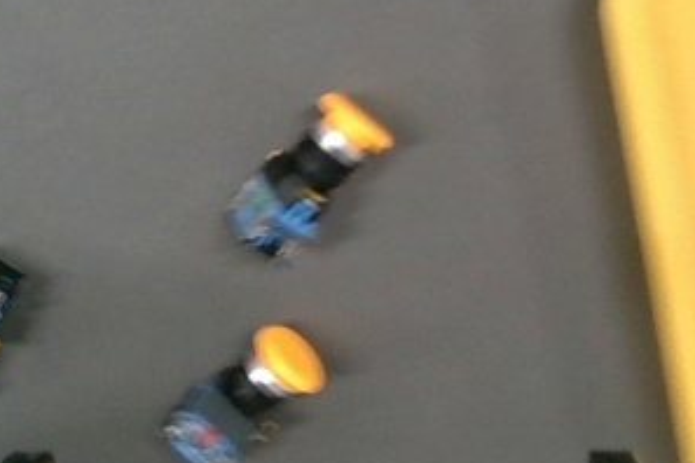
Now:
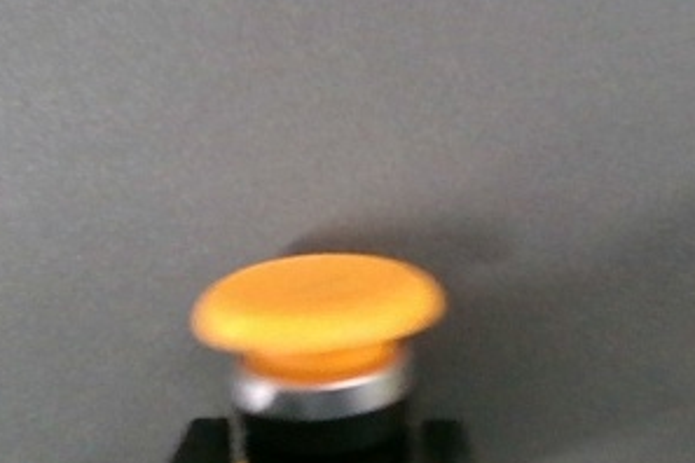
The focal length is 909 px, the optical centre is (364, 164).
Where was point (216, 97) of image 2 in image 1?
[291, 19]
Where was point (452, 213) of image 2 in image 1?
[359, 93]
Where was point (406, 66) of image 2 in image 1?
[362, 34]
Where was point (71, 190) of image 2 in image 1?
[223, 32]
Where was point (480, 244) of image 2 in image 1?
[365, 108]
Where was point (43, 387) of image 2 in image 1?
[179, 103]
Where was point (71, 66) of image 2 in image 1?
out of view
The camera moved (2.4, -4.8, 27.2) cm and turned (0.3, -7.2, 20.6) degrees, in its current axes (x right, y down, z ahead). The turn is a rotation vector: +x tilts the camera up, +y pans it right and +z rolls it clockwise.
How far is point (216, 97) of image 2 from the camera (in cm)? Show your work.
Same point in image 1: (291, 19)
Lens distortion: small
With the camera's turn undone = (291, 19) rotated by (-0.3, 7.2, -20.6) degrees = (358, 39)
Shift in x = 358 − 216 = 142 px
Pixels from centre = 358 − 364 = -6 px
Depth = (focal length × move right − pixels from centre × move ahead) / shift = (909 × 2.4 − (-6) × 27.2) / 142 = (2181.6 − (-163.2)) / 142 = 2344.8 / 142 = 16.5 cm
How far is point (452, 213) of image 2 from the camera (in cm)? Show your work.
Same point in image 1: (359, 93)
Lens distortion: small
With the camera's turn undone = (359, 93) rotated by (-0.3, 7.2, -20.6) degrees = (447, 83)
Shift in y = 83 − 213 = -130 px
Pixels from centre = 83 − 164 = -81 px
Depth = (focal length × move down − pixels from centre × move ahead) / shift = (909 × (-4.8) − (-81) × 27.2) / (-130) = (-4363.2 − (-2203.2)) / (-130) = -2160 / (-130) = 16.6 cm
